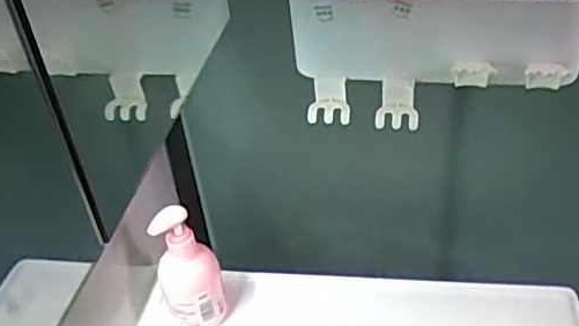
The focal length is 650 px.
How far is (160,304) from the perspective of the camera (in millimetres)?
730

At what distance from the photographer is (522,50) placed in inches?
21.54

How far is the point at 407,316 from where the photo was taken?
0.739 metres

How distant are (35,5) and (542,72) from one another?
44.8 cm

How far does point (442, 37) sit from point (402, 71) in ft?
0.162

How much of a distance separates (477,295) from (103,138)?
1.433ft

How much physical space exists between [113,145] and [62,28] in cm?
12.0

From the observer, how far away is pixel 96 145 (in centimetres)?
67.4

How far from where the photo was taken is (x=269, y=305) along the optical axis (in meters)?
0.749

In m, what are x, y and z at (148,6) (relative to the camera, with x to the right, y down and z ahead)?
(-0.123, -0.139, 0.598)

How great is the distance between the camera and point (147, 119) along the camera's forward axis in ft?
2.105

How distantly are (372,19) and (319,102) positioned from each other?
9.7cm

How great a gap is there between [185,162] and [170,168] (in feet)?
0.058

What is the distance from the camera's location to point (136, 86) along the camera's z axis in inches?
25.00

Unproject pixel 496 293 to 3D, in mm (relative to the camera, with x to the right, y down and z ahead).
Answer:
(235, 148, 718)

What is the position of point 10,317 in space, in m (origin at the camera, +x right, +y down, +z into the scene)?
(-0.302, 0.169, 0.750)

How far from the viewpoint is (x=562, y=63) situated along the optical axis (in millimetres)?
554

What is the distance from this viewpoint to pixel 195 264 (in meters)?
0.670
